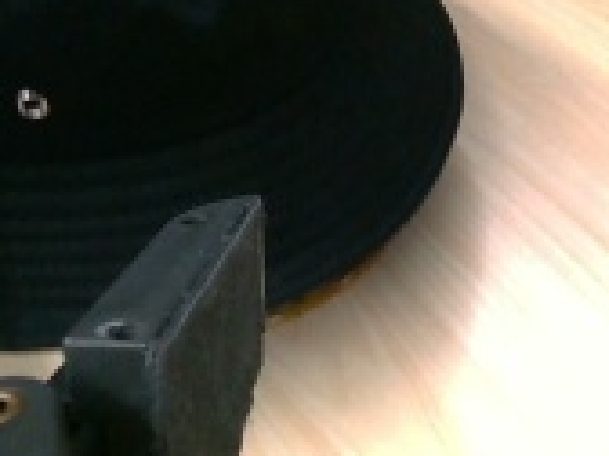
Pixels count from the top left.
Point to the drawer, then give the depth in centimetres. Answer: No drawer visible.
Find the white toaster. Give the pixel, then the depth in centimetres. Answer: Can't see any white toaster.
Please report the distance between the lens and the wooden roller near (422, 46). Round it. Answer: Wooden roller not visible.
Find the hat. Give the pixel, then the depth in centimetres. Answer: (99, 30), 22 centimeters
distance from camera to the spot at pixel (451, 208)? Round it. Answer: About 37 centimeters.
